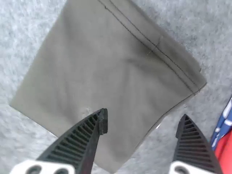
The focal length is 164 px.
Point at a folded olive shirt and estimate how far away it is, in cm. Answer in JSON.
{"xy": [108, 83], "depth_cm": 20.3}
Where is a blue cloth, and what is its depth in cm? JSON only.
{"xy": [226, 120], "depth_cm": 20.4}
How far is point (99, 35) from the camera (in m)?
0.19
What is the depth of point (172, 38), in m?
0.19
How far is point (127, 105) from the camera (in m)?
0.21
